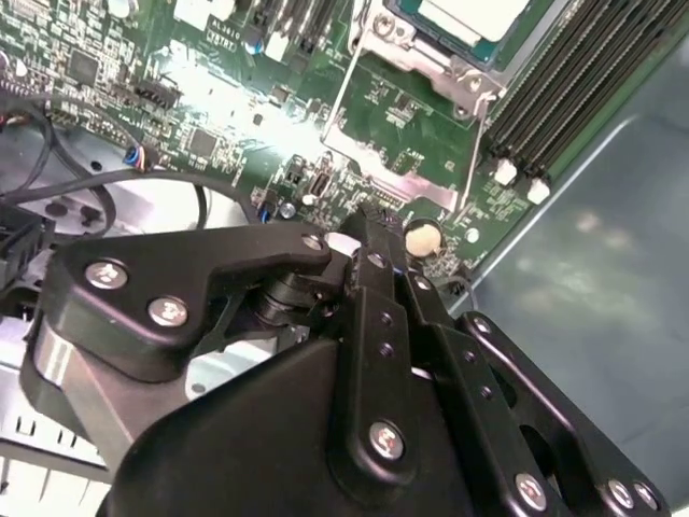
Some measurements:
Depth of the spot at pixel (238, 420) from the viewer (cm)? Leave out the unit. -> 6
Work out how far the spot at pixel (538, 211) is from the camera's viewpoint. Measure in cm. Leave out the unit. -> 22
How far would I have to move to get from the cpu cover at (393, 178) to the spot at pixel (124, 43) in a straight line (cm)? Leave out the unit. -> 13
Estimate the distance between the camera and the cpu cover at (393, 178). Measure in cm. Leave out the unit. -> 22
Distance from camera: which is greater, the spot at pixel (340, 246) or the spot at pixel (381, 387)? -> spot at pixel (340, 246)
